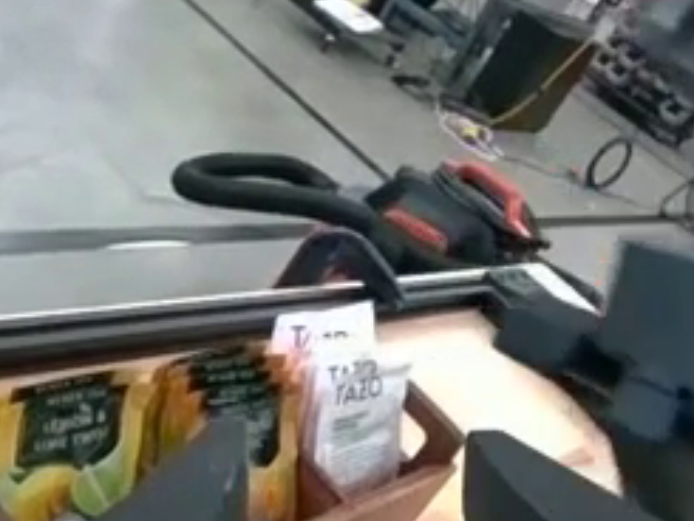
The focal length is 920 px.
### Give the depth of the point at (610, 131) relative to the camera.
17.9 ft.

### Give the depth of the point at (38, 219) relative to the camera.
6.9 ft.

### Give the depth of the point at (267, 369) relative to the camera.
1.3 ft.

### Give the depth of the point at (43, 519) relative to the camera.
1.0 ft.

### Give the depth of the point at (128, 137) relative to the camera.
8.8 ft.

